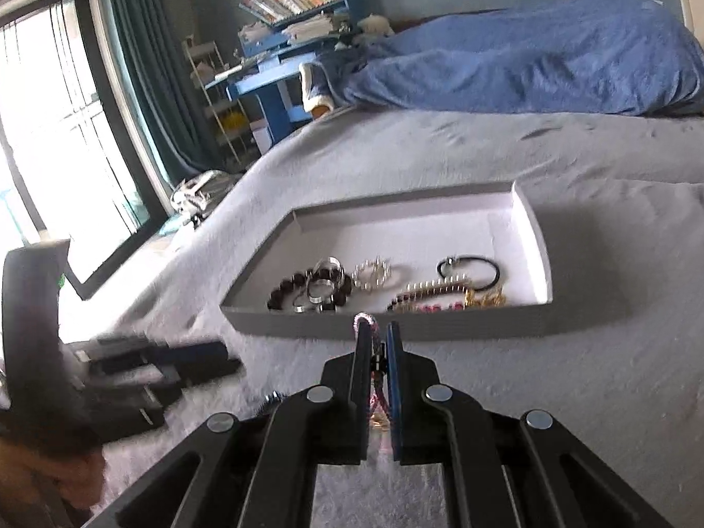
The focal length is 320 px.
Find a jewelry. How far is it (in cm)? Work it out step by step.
Location: (380, 269)
Endpoints: (353, 283), (390, 265)
Size in the image = sqrt((390 - 353)^2 + (283 - 265)^2) = 41 px
Real size: about 4.1 cm
Depth = focal length * real size / size in the image = 320 * 4.1 / 41 = 32.0 cm
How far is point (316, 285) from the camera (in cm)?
32.8
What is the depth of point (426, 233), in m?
0.355
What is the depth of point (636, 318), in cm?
18.8
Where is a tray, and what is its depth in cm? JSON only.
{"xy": [412, 230], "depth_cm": 36.7}
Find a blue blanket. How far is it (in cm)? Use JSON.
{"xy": [599, 52], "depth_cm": 61.3}
